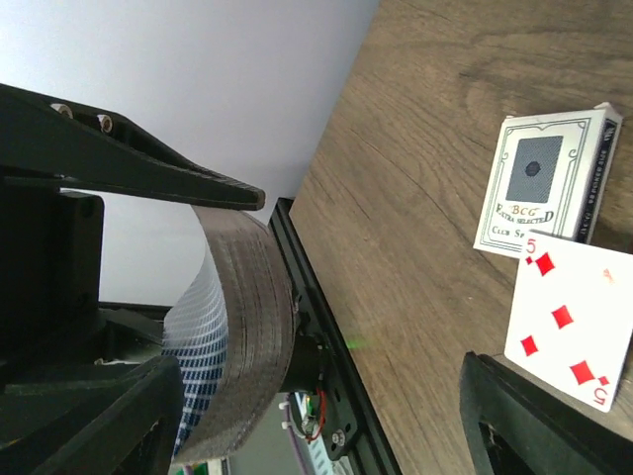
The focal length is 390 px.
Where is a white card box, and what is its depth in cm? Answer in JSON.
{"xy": [552, 157], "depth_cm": 22.5}
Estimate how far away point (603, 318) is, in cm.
19.8
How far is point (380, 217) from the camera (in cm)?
40.0
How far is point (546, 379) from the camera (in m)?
0.23
